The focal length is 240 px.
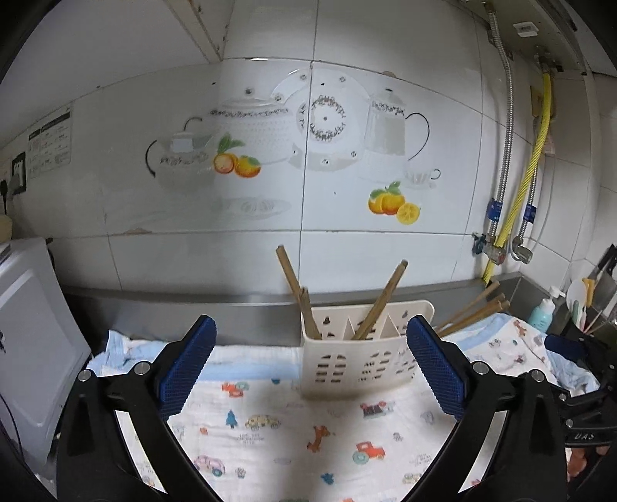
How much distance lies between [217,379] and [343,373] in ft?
0.678

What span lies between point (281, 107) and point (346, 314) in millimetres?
297

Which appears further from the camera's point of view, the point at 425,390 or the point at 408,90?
the point at 425,390

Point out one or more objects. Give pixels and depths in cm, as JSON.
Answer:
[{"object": "patterned cloth", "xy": [278, 433], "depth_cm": 25.6}]

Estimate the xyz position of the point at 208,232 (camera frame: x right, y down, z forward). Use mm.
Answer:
(-151, -26, 325)

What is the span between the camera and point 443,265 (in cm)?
43.3

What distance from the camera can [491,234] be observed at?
1.270ft

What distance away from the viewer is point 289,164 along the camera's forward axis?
1.011 ft

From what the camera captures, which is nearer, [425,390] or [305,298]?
[305,298]

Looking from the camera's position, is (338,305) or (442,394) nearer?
(442,394)

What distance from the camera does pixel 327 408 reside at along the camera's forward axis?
0.301 m

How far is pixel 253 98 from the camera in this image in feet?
0.858

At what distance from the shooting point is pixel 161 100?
23.2 centimetres

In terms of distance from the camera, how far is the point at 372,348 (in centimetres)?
26.8

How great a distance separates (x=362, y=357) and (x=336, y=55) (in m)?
0.411

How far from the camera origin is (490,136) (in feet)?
1.094

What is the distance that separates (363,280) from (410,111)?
0.296 meters

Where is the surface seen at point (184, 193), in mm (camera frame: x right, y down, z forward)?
(-179, -80, 295)
